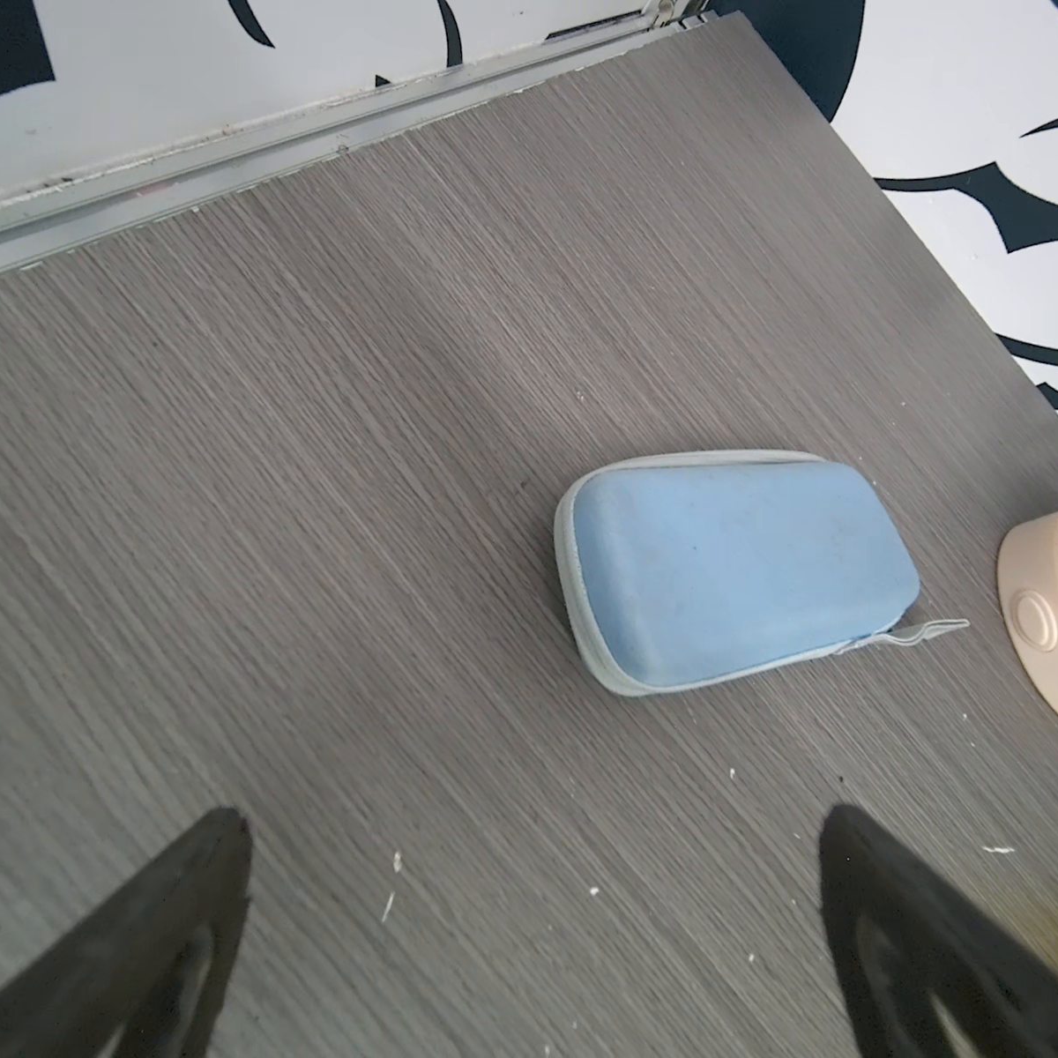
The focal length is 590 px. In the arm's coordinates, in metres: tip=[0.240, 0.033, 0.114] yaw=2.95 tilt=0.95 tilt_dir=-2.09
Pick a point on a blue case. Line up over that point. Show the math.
Blue case: at (731, 560)
Where the gripper would land: (373, 829)
Error right in the image ≈ 0.113 m
Error up in the image ≈ 0.080 m
Image right, in the arm's axes = (cos(yaw), sin(yaw)) = (cos(2.95), sin(2.95)) = (-0.982, 0.190)
Image up, in the arm's axes = (-sin(yaw), cos(yaw)) = (-0.190, -0.982)
Move = error right × image right + error up × image up = 0.113 × (-0.982, 0.190) + 0.080 × (-0.190, -0.982) = (-0.126, -0.057) m
New position = tip + move = (0.240, 0.033) + (-0.126, -0.057) = (0.114, -0.024) m
Distance to move = √((-0.126)² + (-0.057)²) = 0.138 m
Already lined up (within 0.02 m)? 0.138 ≥ 0.02, so no
